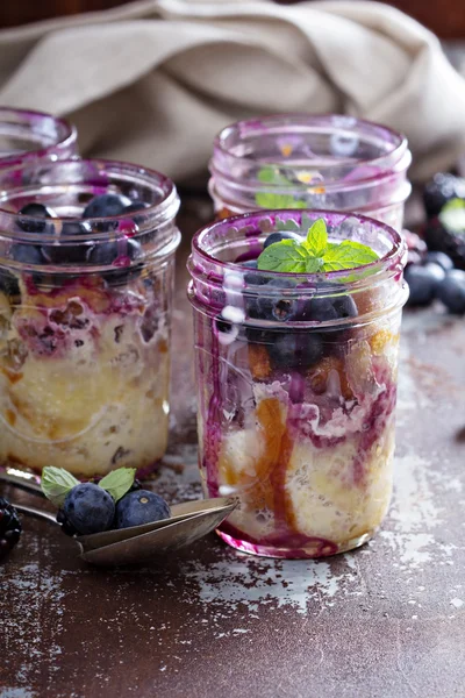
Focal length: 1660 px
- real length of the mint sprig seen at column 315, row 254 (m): 0.038
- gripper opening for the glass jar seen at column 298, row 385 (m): 0.064
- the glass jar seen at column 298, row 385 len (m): 0.113
